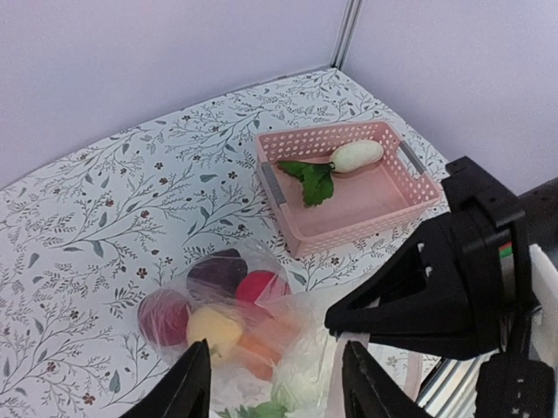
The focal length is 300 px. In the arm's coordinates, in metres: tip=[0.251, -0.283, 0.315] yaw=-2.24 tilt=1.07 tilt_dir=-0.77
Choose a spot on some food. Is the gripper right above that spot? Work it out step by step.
Food: pixel (163, 313)
Spot straight below the gripper: (239, 378)
Offset right in the image ≈ -0.103 m
Offset up in the image ≈ 0.075 m
Image right, in the arm's axes = (cos(yaw), sin(yaw)) = (cos(-2.24), sin(-2.24)) = (-0.620, -0.784)
Image up, in the arm's axes = (-sin(yaw), cos(yaw)) = (0.784, -0.620)
Move = offset right · image right + offset up · image up = -0.103 · (-0.620, -0.784) + 0.075 · (0.784, -0.620) = (0.123, 0.034) m
Target = tip + move = (0.251, -0.283) + (0.123, 0.034) = (0.374, -0.249) m
Length of the move = √(0.123² + 0.034²) = 0.128 m
Lined up (within 0.02 m)? 0.128 ≥ 0.02, so no
